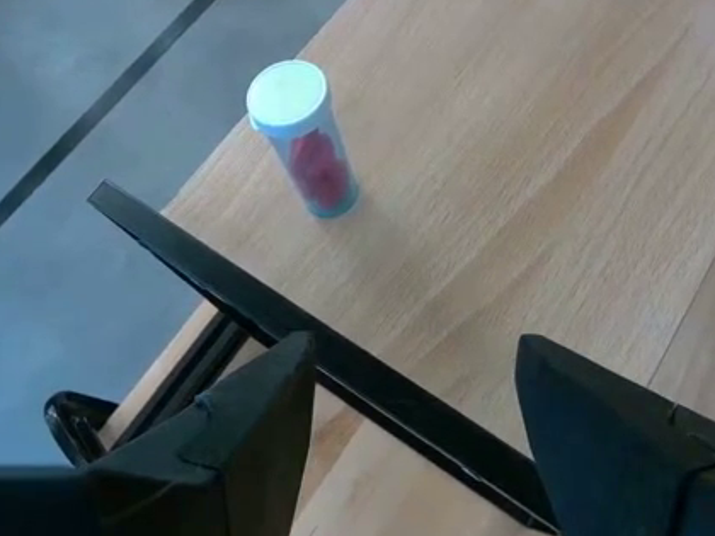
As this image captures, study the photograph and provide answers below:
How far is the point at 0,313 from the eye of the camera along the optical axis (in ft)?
4.754

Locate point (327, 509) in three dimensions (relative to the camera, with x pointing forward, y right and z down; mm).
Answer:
(317, -17, 139)

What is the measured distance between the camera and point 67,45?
5.973 feet

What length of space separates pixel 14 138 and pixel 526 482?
1.947 metres

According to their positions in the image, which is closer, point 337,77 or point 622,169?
point 622,169

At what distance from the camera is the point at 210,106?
5.188 ft

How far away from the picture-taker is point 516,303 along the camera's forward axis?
19.3 centimetres

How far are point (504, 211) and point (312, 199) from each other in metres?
0.073

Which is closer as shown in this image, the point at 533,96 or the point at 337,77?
the point at 533,96

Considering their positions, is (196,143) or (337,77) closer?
(337,77)

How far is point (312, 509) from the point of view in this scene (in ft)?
1.045

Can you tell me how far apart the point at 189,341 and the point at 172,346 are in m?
0.013

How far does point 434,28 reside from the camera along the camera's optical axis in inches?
9.87

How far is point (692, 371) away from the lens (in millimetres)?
306

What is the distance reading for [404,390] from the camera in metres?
0.156

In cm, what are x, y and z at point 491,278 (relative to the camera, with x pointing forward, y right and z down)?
(19.9, 4.9, 0.4)

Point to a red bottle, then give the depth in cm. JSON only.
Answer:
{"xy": [305, 143], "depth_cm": 17.7}

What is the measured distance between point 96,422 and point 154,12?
1.787 metres
